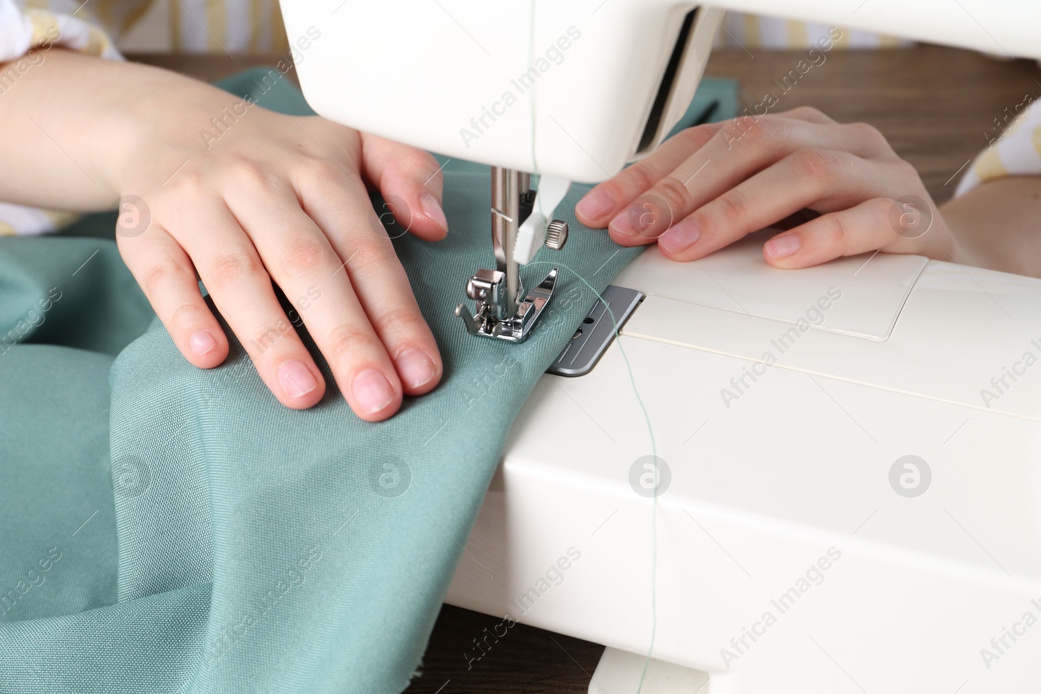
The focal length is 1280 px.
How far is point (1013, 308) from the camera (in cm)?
38.9
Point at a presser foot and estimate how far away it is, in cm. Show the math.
Pixel: (497, 306)
Edge pixels: (455, 313), (552, 296)
Apparent span = sqrt((552 - 455)^2 + (313 - 296)^2) = 98 px
True span: about 2.8 cm
Distance from the camera = focal length * true span / apparent span = 1280 * 2.8 / 98 = 36.6 cm
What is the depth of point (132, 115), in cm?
43.5
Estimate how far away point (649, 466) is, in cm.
32.7
